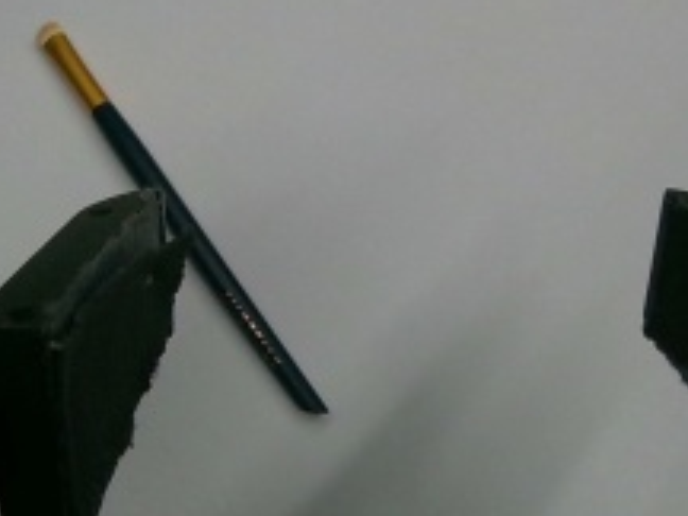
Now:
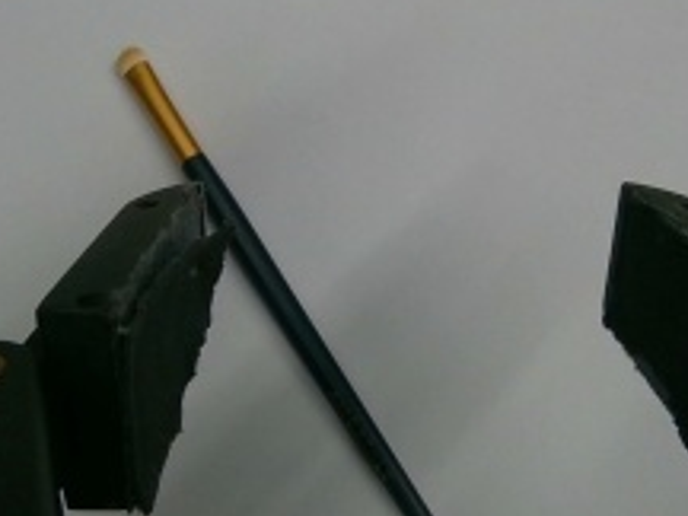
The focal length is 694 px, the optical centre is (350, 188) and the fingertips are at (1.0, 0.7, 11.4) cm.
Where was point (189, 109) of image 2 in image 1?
[101, 72]
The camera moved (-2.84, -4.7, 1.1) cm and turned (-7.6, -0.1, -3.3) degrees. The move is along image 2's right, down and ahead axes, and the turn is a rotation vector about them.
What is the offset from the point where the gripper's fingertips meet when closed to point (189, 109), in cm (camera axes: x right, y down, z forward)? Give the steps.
In image 1: (101, 72)
Lens distortion: small
Corrected for the turn = (101, 72) rotated by (7.6, 0.1, 3.3) degrees = (104, -40)
Disparity in y = -40 - 109 = -149 px
Pixels from centre = -40 - 188 = -228 px
Depth = (focal length * move down - pixels from centre * move ahead) / disparity = (694 * (-4.7) - (-228) * 1.1) / (-149) = (-3261.8 - (-250.8)) / (-149) = -3011 / (-149) = 20.2 cm
Right of the camera = (x - centre x) * depth / focal length = (189 - 350) * 20.2 / 694 = -4.7 cm
Down from the camera = (y - centre y) * depth / focal length = (109 - 188) * 20.2 / 694 = -2.3 cm
From the fingertips = (right, down, depth) - fingertips = (-4.7, -2.3, 20.2) - (1.0, 0.7, 11.4) = (-5.7, -3.0, 8.8) cm
Between the fingers? no
